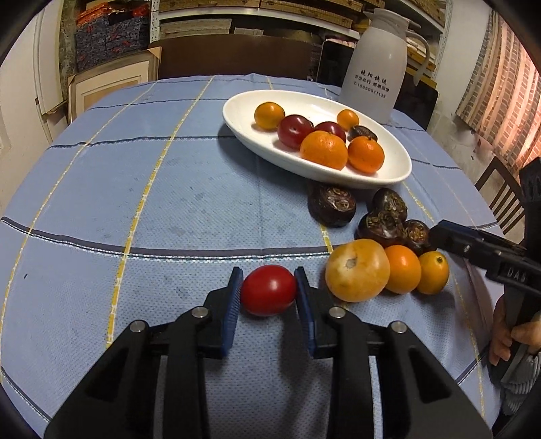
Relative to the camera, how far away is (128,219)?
0.485 ft

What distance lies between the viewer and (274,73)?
36.79 inches

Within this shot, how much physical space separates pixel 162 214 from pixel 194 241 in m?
0.041

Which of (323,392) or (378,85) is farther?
(378,85)

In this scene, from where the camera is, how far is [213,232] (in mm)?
153

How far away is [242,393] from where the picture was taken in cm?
8.5

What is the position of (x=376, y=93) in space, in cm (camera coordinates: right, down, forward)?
(24.1, -28.5, 34.7)

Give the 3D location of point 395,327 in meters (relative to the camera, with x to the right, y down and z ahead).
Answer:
(0.051, 0.042, 0.063)

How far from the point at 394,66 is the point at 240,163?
42.4 centimetres

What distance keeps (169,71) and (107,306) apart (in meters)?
1.184

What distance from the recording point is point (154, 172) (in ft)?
0.616

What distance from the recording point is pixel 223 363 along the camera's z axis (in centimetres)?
9.6

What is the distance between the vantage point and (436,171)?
30.4 centimetres

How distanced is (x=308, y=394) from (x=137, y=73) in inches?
51.39

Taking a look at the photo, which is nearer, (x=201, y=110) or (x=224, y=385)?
(x=224, y=385)

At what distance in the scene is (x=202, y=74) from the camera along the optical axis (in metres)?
0.866

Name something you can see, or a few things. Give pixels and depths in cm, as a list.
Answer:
- red tomato (269, 289): 10.3 cm
- tabletop (135, 189): 17.0 cm

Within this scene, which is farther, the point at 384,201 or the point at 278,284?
the point at 384,201
